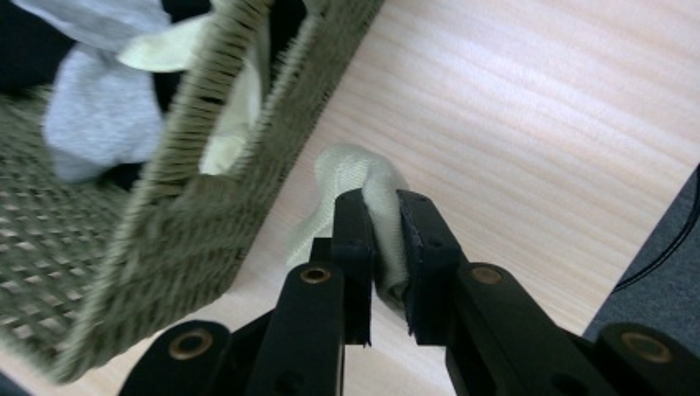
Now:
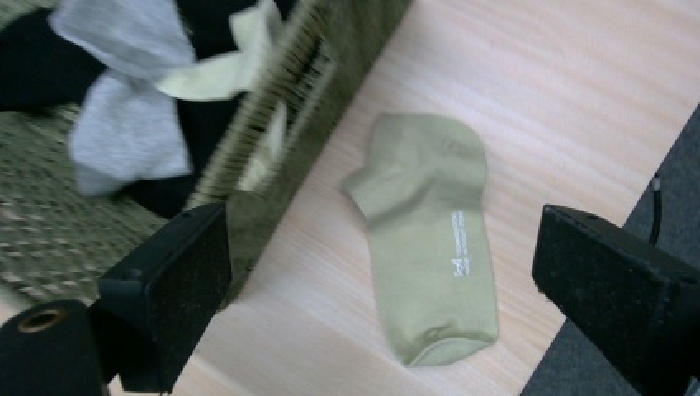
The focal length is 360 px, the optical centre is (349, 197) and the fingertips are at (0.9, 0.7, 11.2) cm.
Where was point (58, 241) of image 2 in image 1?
[31, 233]
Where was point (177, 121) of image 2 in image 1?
[154, 98]
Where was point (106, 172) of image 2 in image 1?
[83, 156]
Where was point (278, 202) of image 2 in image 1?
[264, 184]
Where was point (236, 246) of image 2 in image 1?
[213, 236]
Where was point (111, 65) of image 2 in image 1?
[75, 37]
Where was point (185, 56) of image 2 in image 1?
[160, 24]
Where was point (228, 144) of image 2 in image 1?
[172, 119]
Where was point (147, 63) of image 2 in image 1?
[116, 33]
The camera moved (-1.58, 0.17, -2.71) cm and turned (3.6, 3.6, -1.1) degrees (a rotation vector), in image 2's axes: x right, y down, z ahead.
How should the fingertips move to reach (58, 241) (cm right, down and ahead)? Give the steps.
In image 1: (31, 233)
Lens distortion: small
With the camera's turn undone = (31, 233) rotated by (-3.6, -3.6, 1.1) degrees = (-15, 252)
Shift in x = -15 - 58 = -73 px
Pixels from centre = -15 - 349 = -364 px
Depth = (focal length · move right - pixels from centre · move ahead) / shift = (360 · (-1.58) - (-364) · (-2.71)) / (-73) = (-568.8 - 986.44) / (-73) = -1555.24 / (-73) = 21.3 cm
Right of the camera ≈ -17.4 cm
Down from the camera ≈ 2.7 cm
From the fingertips = (right, down, depth) - fingertips = (-17.4, 2.7, 21.3) - (0.9, 0.7, 11.2) = (-18.3, 2.0, 10.1) cm
Between the fingers? no
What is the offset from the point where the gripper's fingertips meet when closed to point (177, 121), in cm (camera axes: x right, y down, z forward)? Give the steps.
In image 1: (154, 98)
Lens distortion: small
With the camera's turn undone = (154, 98) rotated by (-3.6, -3.6, 1.1) degrees = (129, 115)
Shift in x = 129 - 177 = -48 px
Pixels from centre = 129 - 349 = -220 px
Depth = (focal length · move right - pixels from centre · move ahead) / shift = (360 · (-1.58) - (-220) · (-2.71)) / (-48) = (-568.8 - 596.2) / (-48) = -1165 / (-48) = 24.3 cm
Right of the camera = (x - centre x) · depth / focal length = (177 - 349) · 24.3 / 360 = -11.6 cm
Down from the camera = (y - centre y) · depth / focal length = (121 - 197) · 24.3 / 360 = -5.1 cm
From the fingertips = (right, down, depth) - fingertips = (-11.6, -5.1, 24.3) - (0.9, 0.7, 11.2) = (-12.5, -5.8, 13.1) cm
Between the fingers? no
